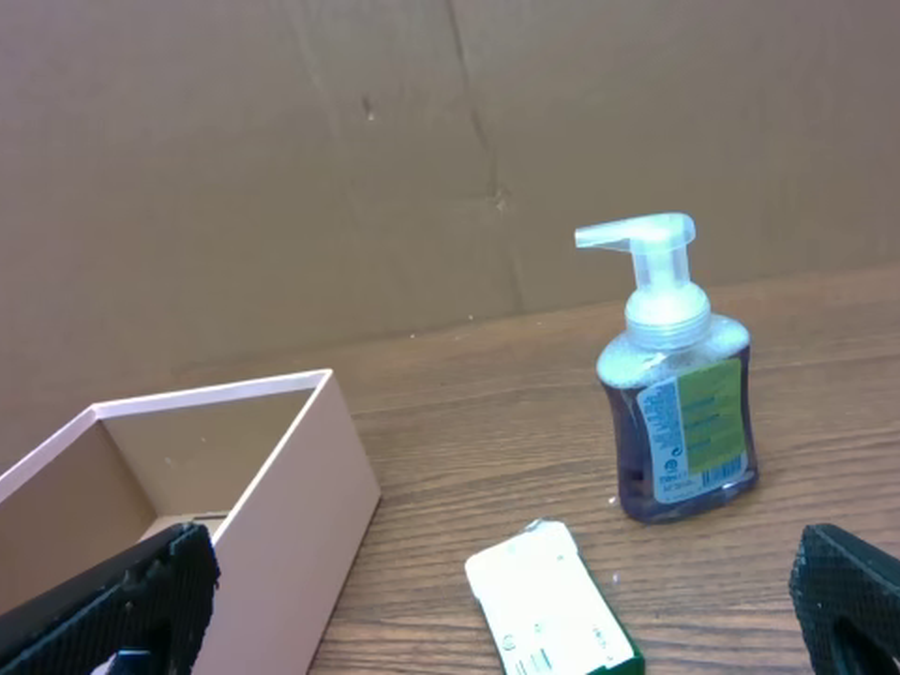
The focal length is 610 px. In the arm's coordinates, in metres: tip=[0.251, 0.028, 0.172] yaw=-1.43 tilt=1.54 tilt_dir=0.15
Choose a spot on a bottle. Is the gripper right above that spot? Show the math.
Bottle: pixel (674, 364)
Where the gripper would land: below the image
Error right in the image ≈ 0.070 m
Error up in the image ≈ 0.198 m
Image right, in the arm's axes = (cos(yaw), sin(yaw)) = (cos(-1.43), sin(-1.43)) = (0.140, -0.990)
Image up, in the arm's axes = (-sin(yaw), cos(yaw)) = (0.990, 0.140)
Move = error right · image right + error up · image up = 0.070 · (0.140, -0.990) + 0.198 · (0.990, 0.140) = (0.206, -0.042) m
New position = tip + move = (0.251, 0.028) + (0.206, -0.042) = (0.457, -0.014) m
Length of the move = √(0.206² + (-0.042)²) = 0.210 m
Lined up (within 0.02 m)? 0.210 ≥ 0.02, so no
